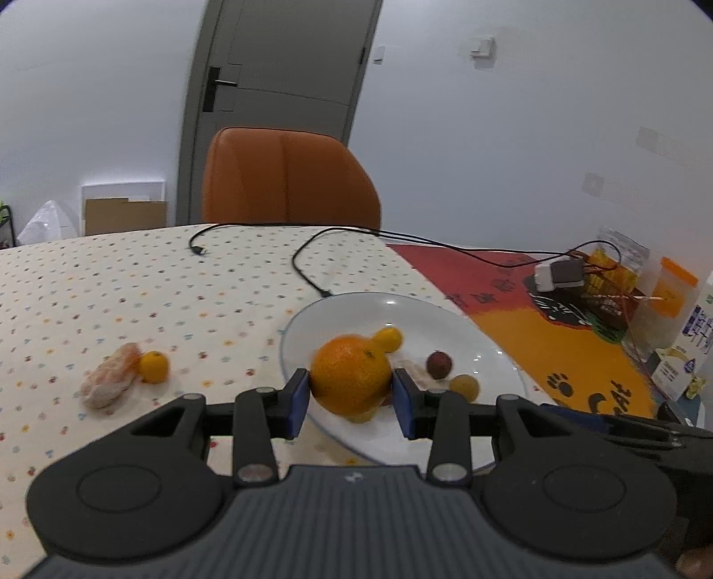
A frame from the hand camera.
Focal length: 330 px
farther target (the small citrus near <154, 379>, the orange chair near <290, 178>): The orange chair.
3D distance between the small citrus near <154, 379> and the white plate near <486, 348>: 292 millimetres.
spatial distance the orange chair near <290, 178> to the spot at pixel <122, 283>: 478 millimetres.
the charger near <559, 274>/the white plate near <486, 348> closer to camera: The white plate.
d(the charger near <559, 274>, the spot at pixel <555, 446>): 606 millimetres.
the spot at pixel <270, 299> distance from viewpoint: 353 millimetres.
